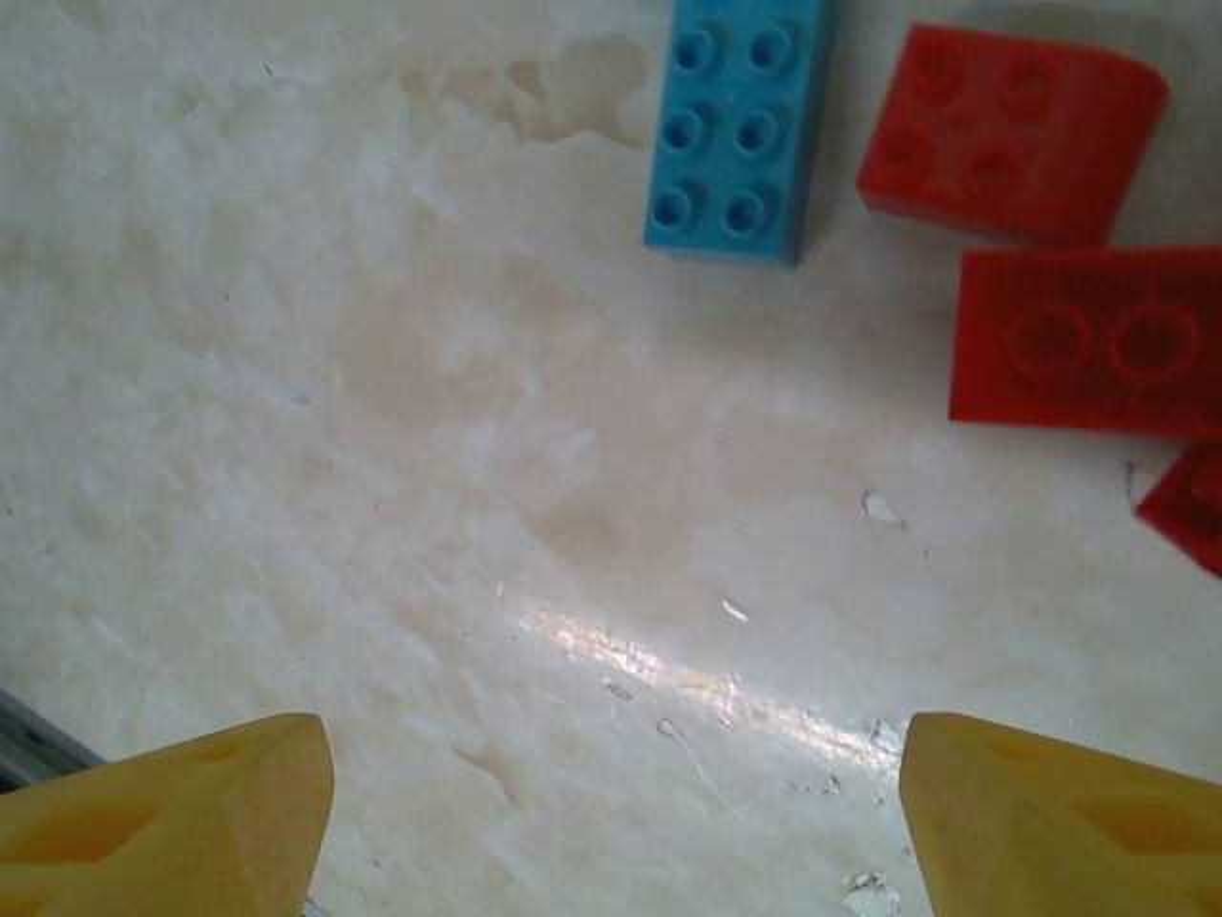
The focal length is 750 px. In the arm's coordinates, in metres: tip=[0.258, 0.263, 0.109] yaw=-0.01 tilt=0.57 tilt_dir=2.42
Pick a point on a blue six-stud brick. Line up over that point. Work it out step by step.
Blue six-stud brick: pixel (736, 125)
Going straight down, the gripper lands at: (791, 579)
Gap right in the image ≈ -0.008 m
Gap up in the image ≈ 0.099 m
Image right, in the arm's axes = (cos(yaw), sin(yaw)) = (cos(-0.01), sin(-0.01)) = (1.000, -0.010)
Image up, in the arm's axes = (-sin(yaw), cos(yaw)) = (0.010, 1.000)
Move = gap right · image right + gap up · image up = -0.008 · (1.000, -0.010) + 0.099 · (0.010, 1.000) = (-0.007, 0.099) m
Target = tip + move = (0.258, 0.263) + (-0.007, 0.099) = (0.251, 0.362) m
Length of the move = √((-0.007)² + 0.099²) = 0.099 m
Lined up before the move (within 0.02 m)? 0.099 ≥ 0.02, so no
